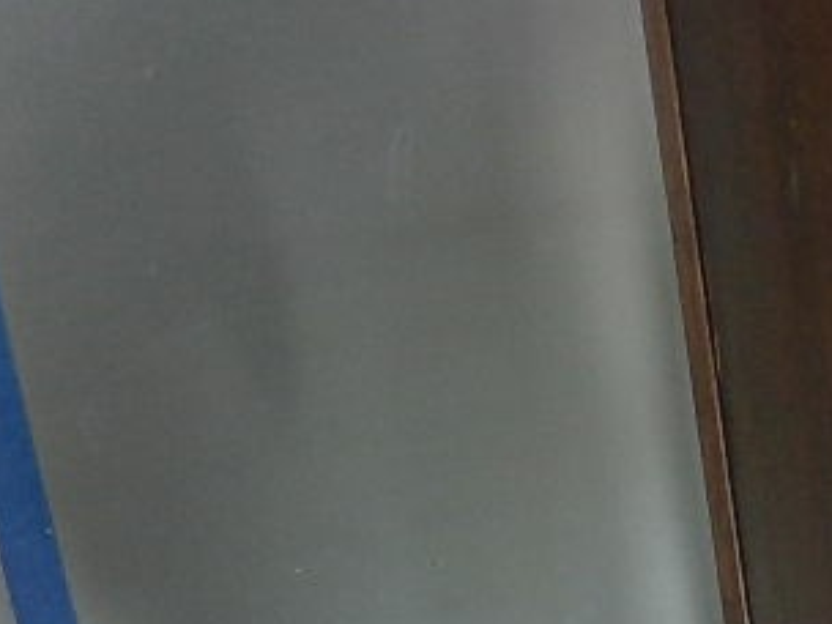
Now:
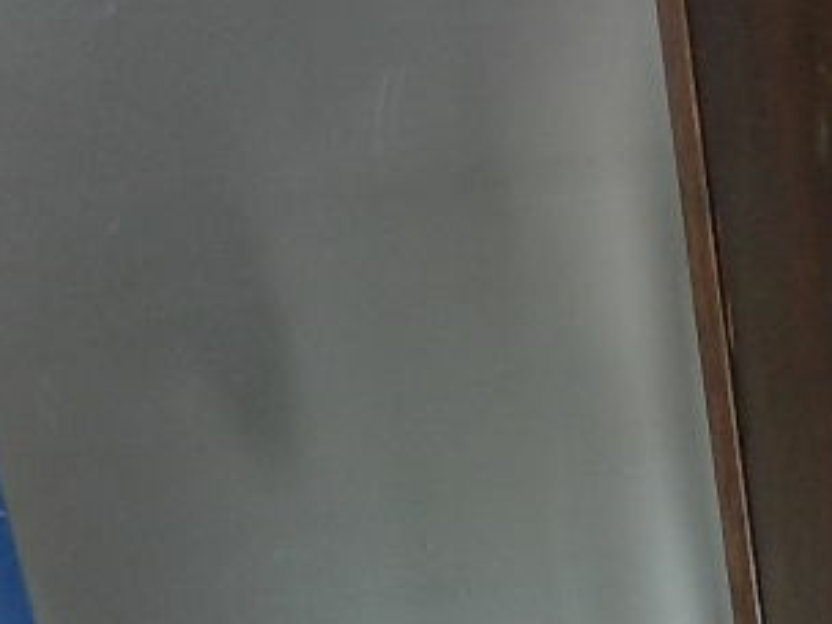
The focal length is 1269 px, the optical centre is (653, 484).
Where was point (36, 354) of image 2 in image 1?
[82, 386]
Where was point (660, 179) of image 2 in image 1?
[656, 221]
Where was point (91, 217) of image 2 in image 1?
[133, 261]
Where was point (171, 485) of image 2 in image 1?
[203, 506]
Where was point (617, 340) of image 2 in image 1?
[616, 371]
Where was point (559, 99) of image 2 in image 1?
[562, 149]
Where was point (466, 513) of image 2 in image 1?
[475, 532]
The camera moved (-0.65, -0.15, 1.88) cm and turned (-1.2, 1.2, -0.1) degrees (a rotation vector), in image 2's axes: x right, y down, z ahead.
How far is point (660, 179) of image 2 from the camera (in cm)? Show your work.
In image 1: (656, 221)
Lens distortion: small
Corrected for the turn = (656, 221) rotated by (1.2, -1.2, 0.1) degrees = (630, 193)
Parallax in x = 630 - 660 = -30 px
Pixels from centre = 630 - 653 = -23 px
Depth = (focal length · move right - pixels from centre · move ahead) / parallax = (1269 · (-0.65) - (-23) · 1.88) / (-30) = (-824.85 - (-43.24)) / (-30) = -781.61 / (-30) = 26.1 cm
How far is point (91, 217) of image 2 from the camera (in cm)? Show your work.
In image 1: (133, 261)
Lens distortion: small
Corrected for the turn = (133, 261) rotated by (1.2, -1.2, 0.1) degrees = (100, 230)
Parallax in y = 230 - 217 = 13 px
Pixels from centre = 230 - 484 = -254 px
Depth = (focal length · move down - pixels from centre · move ahead) / parallax = (1269 · (-0.15) - (-254) · 1.88) / 13 = (-190.35 - (-477.52)) / 13 = 287.17 / 13 = 22.1 cm
